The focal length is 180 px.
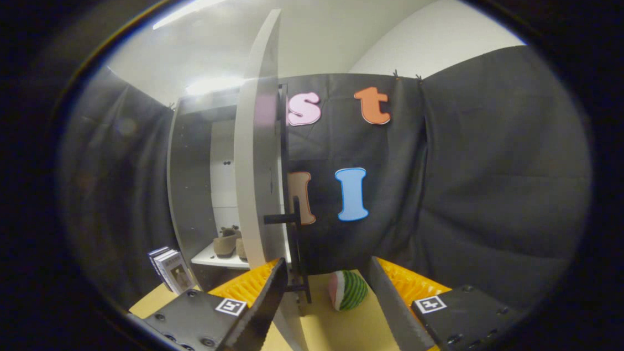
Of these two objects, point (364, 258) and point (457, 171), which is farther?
point (364, 258)

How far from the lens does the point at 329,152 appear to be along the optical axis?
959 millimetres

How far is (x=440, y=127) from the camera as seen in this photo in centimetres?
76.7

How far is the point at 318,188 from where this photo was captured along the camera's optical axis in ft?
3.155

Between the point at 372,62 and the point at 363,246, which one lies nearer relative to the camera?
the point at 363,246

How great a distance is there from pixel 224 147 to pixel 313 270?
92.0 centimetres

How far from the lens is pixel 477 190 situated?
1.735 feet

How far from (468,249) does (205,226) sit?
1.145 meters

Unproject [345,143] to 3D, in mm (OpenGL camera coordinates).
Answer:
(174, 199, -948)

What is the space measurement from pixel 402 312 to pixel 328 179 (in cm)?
90.4

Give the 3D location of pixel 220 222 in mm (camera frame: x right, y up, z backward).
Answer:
(-420, -232, -725)

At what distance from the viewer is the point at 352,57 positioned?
201.6 cm

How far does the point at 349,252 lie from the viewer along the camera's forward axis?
94.7cm

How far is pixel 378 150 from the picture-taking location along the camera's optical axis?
930mm

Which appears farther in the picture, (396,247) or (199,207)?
(396,247)

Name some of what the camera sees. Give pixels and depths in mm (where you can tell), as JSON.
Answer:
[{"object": "yellowish floor", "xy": [333, 331]}, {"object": "shoe cabinet", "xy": [189, 182], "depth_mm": 542}, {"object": "dark bar handle", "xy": [296, 243]}, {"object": "white shelf", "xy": [213, 259], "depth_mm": 459}]

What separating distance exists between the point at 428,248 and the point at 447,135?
0.720 metres

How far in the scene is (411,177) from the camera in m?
0.903
